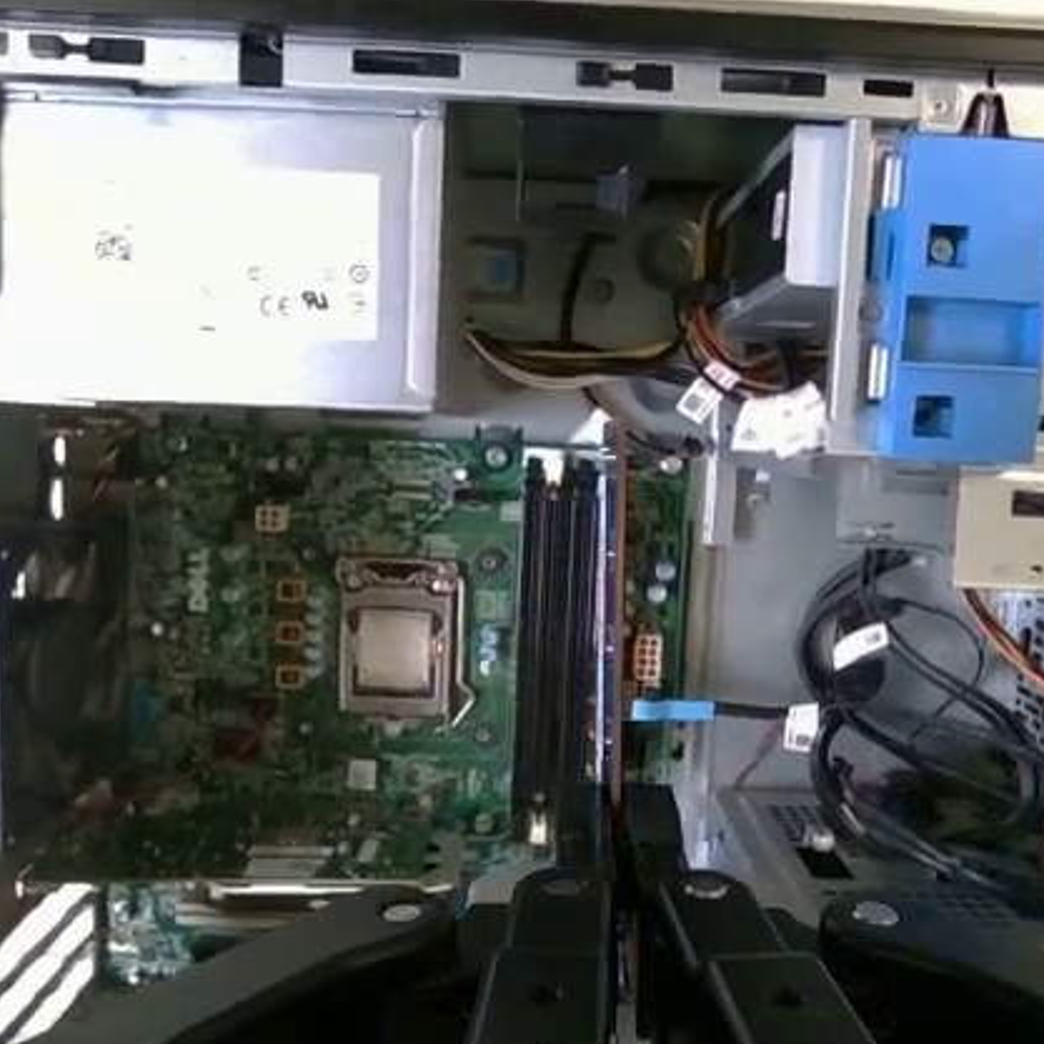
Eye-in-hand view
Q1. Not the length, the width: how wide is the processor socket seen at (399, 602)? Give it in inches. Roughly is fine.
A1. 2

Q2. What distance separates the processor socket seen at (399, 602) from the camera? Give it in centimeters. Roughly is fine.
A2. 41

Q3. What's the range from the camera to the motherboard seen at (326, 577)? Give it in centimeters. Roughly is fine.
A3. 41

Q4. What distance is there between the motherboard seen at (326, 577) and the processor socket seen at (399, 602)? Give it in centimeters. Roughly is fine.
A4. 3

